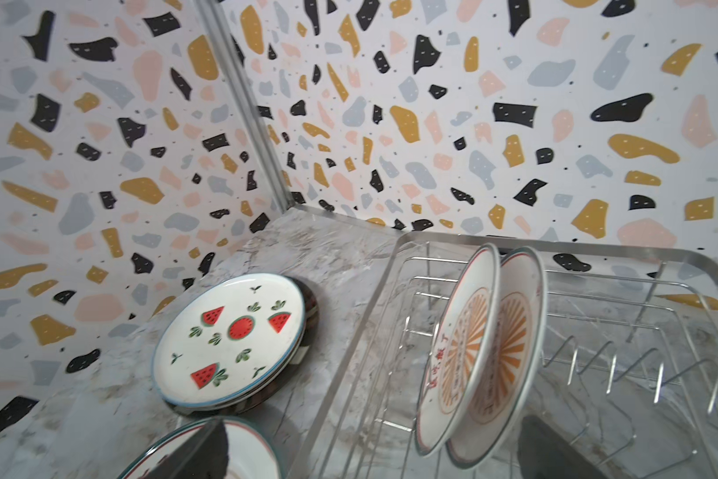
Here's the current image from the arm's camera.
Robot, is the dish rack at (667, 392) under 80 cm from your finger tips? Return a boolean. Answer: True
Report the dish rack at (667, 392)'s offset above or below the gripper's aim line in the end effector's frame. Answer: Down by 15.9 cm
